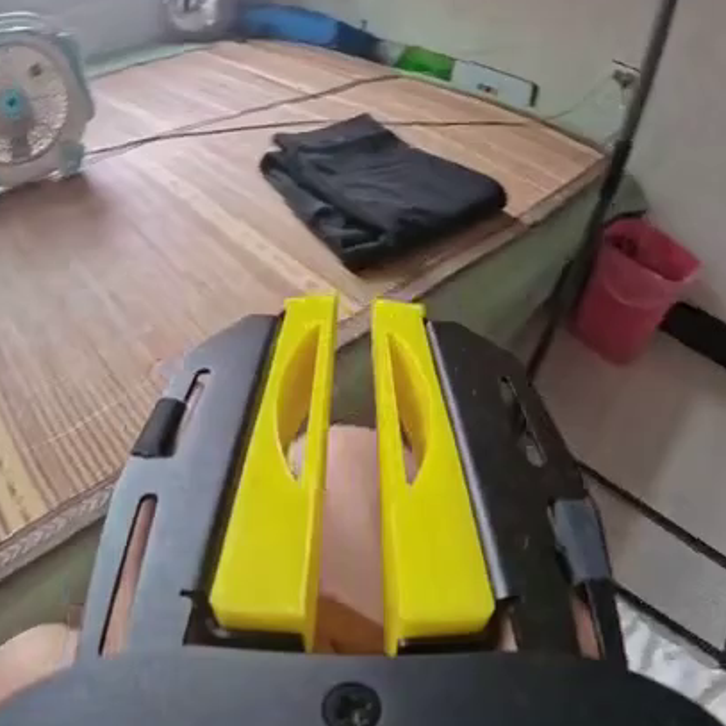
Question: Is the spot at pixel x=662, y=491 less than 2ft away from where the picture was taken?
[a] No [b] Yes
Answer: a

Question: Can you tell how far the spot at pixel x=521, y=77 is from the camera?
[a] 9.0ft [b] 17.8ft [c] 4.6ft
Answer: c

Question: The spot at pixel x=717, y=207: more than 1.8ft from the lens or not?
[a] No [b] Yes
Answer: b

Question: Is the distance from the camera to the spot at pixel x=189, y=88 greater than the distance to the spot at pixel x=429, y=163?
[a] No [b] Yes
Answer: b

